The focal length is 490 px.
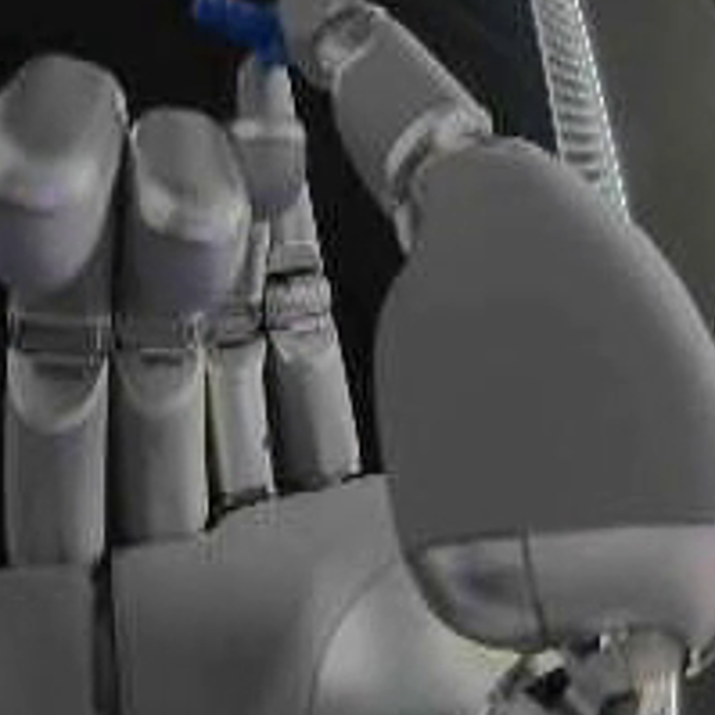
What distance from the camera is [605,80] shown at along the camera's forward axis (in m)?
1.554

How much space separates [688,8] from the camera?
1.286 meters

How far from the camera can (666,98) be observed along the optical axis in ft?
4.461

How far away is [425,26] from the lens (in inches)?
50.57

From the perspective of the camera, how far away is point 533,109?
63.17 inches

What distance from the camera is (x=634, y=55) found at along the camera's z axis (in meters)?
1.459

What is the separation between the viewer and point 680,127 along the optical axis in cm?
131.8
